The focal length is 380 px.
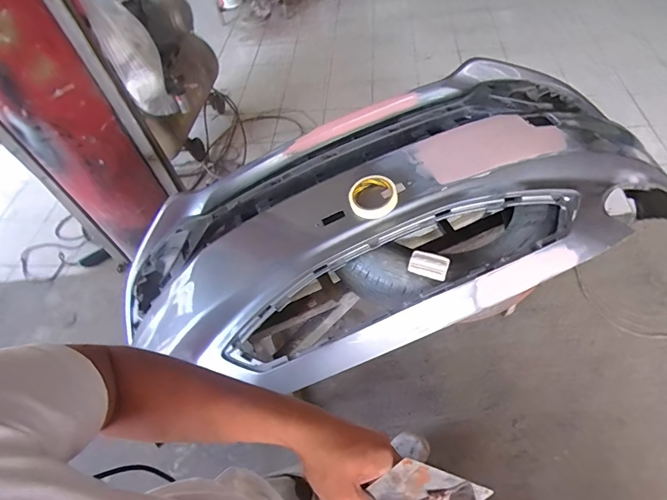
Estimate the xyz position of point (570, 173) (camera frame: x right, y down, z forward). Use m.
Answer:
(0.488, -0.157, 0.790)

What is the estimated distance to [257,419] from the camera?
36.9cm

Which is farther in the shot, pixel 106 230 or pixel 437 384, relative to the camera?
pixel 106 230

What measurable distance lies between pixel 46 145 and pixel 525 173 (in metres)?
1.476

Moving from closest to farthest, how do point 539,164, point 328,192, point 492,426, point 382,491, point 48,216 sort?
point 382,491 → point 539,164 → point 328,192 → point 492,426 → point 48,216

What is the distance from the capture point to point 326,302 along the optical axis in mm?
930

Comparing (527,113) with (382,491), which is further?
(527,113)

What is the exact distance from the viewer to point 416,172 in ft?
2.725

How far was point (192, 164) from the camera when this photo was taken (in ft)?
8.203

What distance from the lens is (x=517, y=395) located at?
1416 millimetres

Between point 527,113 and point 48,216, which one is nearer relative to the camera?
point 527,113

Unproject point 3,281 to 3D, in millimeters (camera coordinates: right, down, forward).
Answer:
(-1853, 180, 2160)

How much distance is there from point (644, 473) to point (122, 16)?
2.193 meters

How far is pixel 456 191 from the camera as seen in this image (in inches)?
30.71

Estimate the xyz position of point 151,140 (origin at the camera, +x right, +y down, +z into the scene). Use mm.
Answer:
(-670, -405, 1415)

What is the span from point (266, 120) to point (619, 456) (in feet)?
8.378

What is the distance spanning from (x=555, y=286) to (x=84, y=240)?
8.162 ft

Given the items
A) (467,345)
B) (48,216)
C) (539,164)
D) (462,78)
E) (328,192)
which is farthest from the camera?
(48,216)

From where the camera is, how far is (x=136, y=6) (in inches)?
85.54

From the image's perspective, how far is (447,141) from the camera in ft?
2.767

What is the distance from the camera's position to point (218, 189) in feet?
3.375

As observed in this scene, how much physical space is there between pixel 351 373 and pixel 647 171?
3.655 feet

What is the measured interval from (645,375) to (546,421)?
0.424 metres
